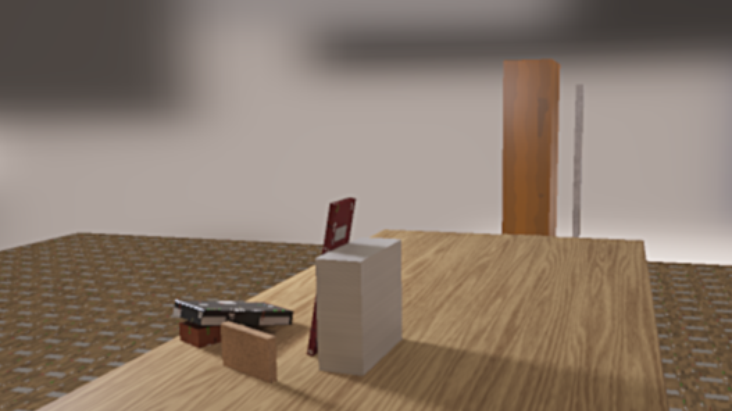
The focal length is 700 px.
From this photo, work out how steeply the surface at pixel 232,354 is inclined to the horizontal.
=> 90 deg
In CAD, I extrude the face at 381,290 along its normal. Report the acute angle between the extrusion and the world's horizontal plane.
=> 0 deg
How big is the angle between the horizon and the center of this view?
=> 8 deg
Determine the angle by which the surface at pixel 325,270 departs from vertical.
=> 0 deg
